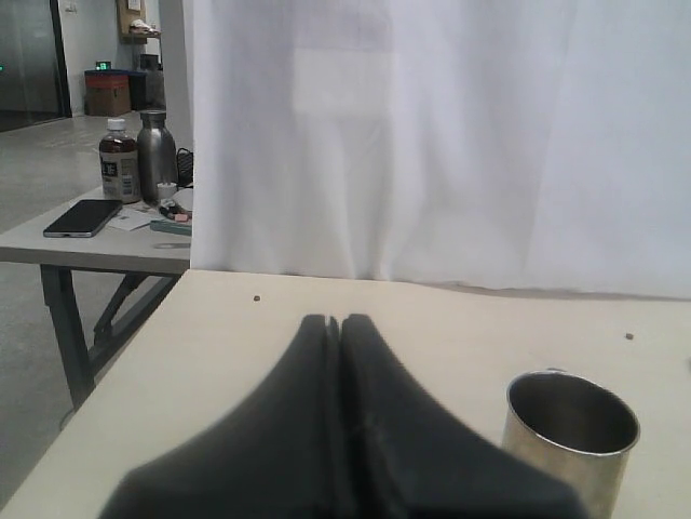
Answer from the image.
For a person standing opposite the camera and facing it, which side of the mug is the brown bottle at (119, 167) on from their point of view, left or right?
right
If the two objects switched spots, which would shift left in the camera's view, the mug or the brown bottle at (119, 167)?
the mug
Measuring x from the photo's centre, increasing to the left, is the dark phone's horizontal error positive or negative?
positive
Plotting raw top-origin pixel (x, y) centers on a standard y-up chart, which point sits nearer the chart's top, the mug or the brown bottle at (119, 167)?
the mug
